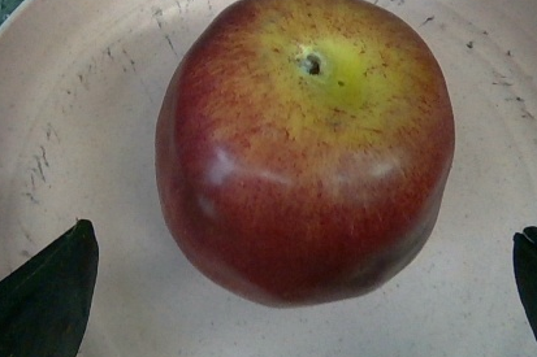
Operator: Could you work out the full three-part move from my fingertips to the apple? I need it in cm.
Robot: Right 0.1 centimetres, up 1.5 centimetres, forward 1.3 centimetres
